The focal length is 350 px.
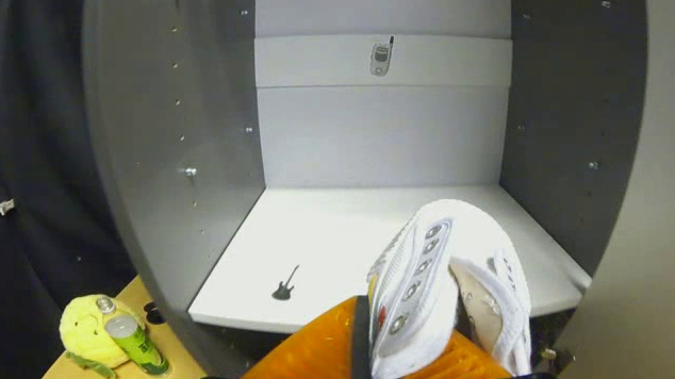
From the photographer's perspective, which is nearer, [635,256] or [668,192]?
[668,192]

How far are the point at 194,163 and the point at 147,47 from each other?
0.120m

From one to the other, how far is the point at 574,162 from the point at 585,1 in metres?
0.174

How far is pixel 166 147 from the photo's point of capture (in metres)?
0.234

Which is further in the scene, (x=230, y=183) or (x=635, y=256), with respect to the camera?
(x=230, y=183)

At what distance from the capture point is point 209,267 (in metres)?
0.298

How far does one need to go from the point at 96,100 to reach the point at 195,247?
163mm

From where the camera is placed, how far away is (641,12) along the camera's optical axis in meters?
0.138

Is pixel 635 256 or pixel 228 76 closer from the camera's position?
pixel 635 256

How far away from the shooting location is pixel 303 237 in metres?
0.356

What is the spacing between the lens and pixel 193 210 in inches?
10.90

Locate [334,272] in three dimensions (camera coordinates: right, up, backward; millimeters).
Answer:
(-4, -83, -297)

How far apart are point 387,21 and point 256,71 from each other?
0.184 metres

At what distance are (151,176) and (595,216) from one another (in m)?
0.345

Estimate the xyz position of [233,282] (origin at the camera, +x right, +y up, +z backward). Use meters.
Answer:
(-0.088, -0.091, -0.278)

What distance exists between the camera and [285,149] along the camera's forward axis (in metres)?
0.471

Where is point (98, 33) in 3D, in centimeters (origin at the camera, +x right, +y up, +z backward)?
(-13.9, 9.2, -14.3)

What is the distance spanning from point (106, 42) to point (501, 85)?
0.441 meters

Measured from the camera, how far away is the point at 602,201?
0.226 metres

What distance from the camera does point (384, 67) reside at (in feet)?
1.341

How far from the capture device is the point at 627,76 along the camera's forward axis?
176 mm

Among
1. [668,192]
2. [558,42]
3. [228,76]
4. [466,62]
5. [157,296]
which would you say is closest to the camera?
[668,192]

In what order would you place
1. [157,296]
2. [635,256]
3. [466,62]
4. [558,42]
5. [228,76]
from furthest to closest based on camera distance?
1. [466,62]
2. [228,76]
3. [558,42]
4. [157,296]
5. [635,256]
